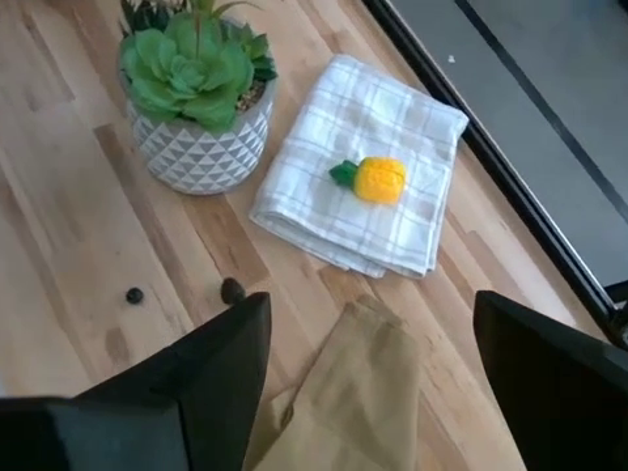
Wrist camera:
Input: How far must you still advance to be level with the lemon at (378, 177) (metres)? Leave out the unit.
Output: 0.338
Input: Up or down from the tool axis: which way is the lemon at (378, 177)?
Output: down
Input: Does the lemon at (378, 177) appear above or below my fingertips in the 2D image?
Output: above
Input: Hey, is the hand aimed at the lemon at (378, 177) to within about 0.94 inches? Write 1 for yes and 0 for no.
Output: 0
